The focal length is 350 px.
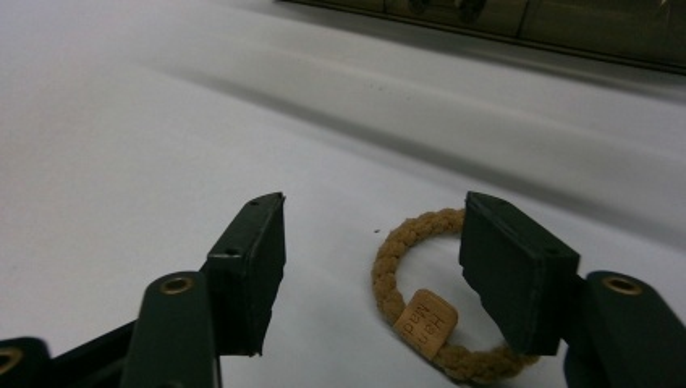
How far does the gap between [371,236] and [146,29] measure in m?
0.217

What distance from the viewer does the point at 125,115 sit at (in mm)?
189

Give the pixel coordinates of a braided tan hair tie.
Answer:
[405, 249]

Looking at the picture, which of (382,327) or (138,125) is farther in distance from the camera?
(138,125)

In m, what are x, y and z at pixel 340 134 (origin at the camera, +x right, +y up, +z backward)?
(-0.001, 0.027, -0.160)

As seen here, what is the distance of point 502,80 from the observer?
16.5 centimetres

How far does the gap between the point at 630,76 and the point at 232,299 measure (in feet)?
0.615

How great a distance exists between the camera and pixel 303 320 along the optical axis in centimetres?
11.8

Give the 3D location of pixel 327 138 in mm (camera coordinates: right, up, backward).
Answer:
(-7, 25, -160)

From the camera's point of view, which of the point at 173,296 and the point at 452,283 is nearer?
the point at 173,296

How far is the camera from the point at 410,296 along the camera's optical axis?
0.385ft

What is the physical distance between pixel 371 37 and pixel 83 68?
0.596ft

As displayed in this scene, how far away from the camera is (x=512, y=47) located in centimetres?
17.5

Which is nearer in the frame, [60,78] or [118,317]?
[118,317]

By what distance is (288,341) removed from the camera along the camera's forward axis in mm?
115

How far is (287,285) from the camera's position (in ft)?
0.413

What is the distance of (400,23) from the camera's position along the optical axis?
0.198 m

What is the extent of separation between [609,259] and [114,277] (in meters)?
0.180
